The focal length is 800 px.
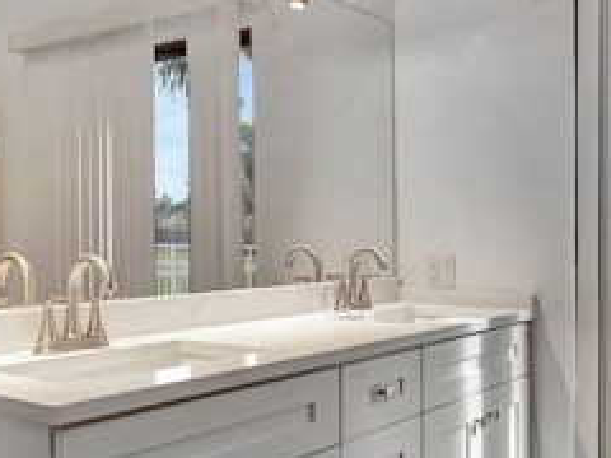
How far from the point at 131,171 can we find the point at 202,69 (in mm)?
369

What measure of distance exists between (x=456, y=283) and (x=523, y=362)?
0.39 m

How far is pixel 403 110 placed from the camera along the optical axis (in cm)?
289

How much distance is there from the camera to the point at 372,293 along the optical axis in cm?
275

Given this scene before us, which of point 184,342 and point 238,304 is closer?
point 184,342

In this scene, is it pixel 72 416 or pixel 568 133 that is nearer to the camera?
pixel 72 416

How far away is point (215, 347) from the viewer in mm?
1924

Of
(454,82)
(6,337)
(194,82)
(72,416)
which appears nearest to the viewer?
(72,416)

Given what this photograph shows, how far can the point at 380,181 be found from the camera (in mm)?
2837

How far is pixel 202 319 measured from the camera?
7.47ft

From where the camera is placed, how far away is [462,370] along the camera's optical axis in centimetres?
214

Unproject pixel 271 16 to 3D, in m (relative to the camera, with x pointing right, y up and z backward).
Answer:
(-0.08, 0.61, -2.52)

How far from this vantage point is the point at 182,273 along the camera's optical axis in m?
2.24

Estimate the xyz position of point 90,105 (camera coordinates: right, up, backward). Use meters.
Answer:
(-0.47, 0.27, -2.07)

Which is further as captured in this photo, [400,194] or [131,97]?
[400,194]

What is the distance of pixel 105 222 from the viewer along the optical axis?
207cm

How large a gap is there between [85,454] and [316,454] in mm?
532

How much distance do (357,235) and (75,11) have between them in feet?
3.54

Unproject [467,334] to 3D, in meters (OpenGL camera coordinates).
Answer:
(0.44, -0.29, -2.16)

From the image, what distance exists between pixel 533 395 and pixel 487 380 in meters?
0.30

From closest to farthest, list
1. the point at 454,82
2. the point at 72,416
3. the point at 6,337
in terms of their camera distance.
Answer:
the point at 72,416, the point at 6,337, the point at 454,82

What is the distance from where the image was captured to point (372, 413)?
1834 mm

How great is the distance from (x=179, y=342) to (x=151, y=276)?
26cm
